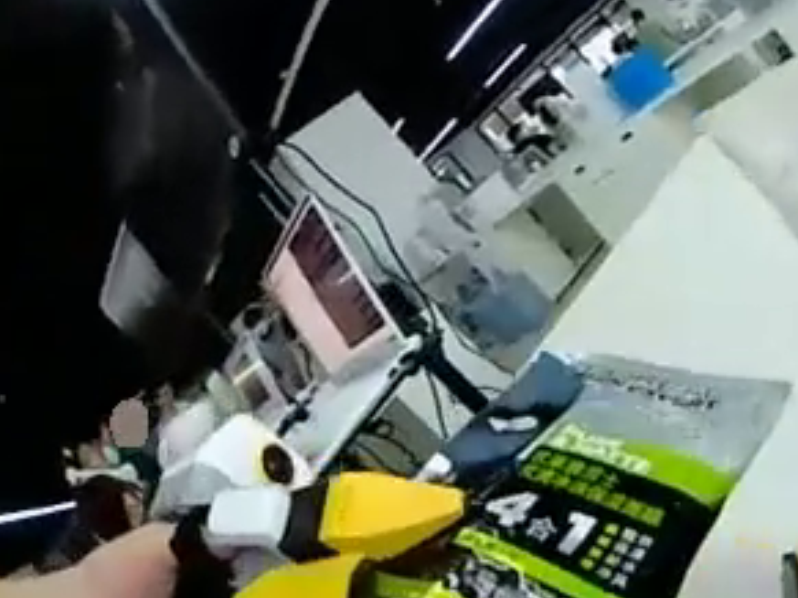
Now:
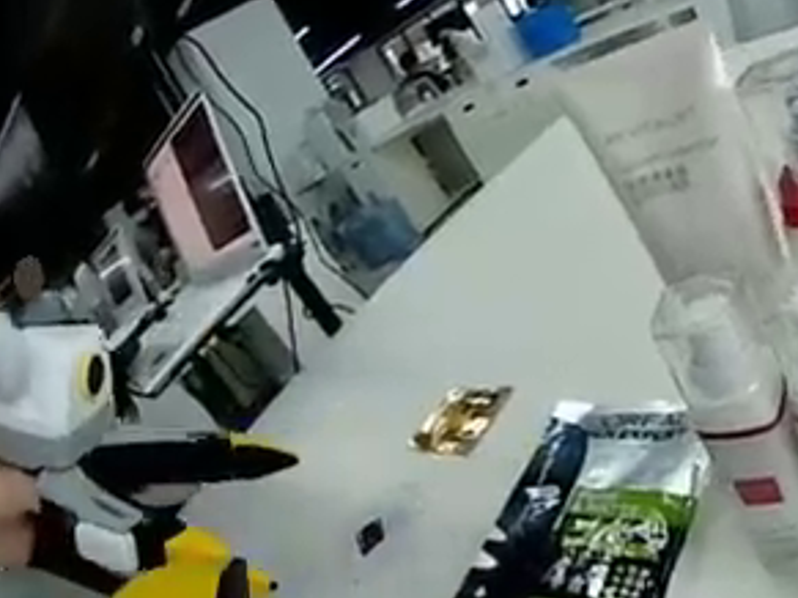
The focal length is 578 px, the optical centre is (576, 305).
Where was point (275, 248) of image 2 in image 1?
[413, 339]
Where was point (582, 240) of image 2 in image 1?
[730, 284]
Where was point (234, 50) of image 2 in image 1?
[335, 150]
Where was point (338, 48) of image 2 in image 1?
[437, 133]
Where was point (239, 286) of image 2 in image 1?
[382, 380]
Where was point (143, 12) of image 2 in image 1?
[236, 126]
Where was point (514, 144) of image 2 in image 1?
[634, 199]
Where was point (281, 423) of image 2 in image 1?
hidden
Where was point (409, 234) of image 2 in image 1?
[543, 305]
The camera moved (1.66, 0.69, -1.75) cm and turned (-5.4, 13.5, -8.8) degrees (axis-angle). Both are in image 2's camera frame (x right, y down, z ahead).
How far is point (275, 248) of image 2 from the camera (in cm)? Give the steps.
Same point in image 1: (413, 339)
Lens distortion: too large to triangulate
Depth by eye ≈ 67.2 cm
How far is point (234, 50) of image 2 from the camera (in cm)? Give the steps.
Same point in image 1: (335, 150)
Lens distortion: too large to triangulate
Depth by eye ≈ 354.9 cm
